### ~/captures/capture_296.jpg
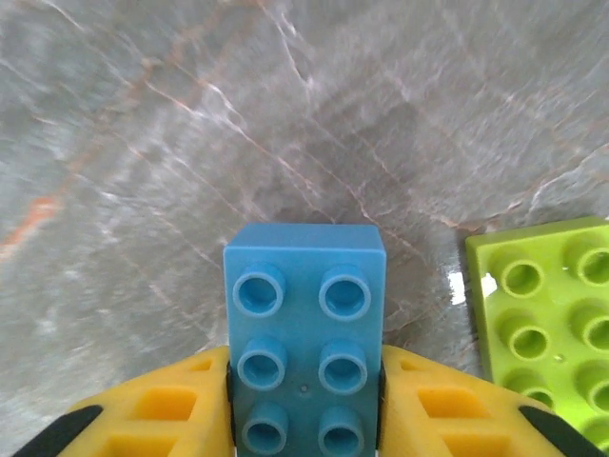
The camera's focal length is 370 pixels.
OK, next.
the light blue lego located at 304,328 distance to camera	77 millimeters.
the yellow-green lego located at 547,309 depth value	87 millimeters.
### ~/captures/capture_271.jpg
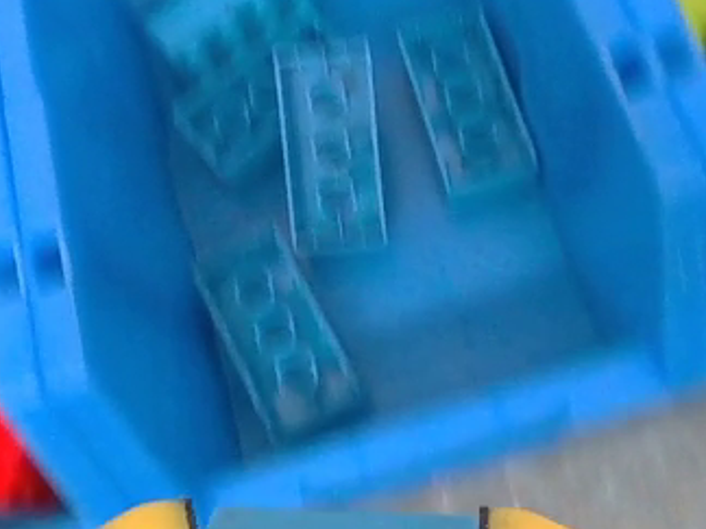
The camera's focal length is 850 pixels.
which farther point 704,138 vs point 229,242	Point 229,242.
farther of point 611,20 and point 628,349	Point 628,349.
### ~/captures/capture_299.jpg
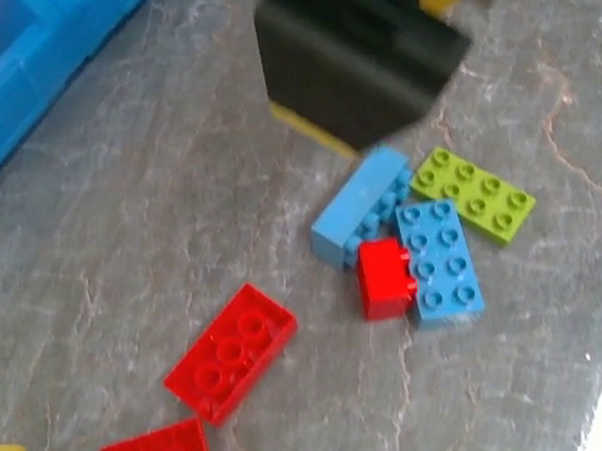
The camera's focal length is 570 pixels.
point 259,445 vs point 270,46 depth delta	93 millimeters.
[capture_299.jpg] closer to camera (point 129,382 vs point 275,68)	Point 275,68.
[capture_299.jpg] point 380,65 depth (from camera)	165 millimeters.
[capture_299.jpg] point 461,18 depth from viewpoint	390 millimeters.
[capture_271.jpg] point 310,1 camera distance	328 millimeters.
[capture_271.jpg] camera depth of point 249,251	287 millimeters.
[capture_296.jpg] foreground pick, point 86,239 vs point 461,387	Point 461,387.
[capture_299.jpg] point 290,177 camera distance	339 millimeters.
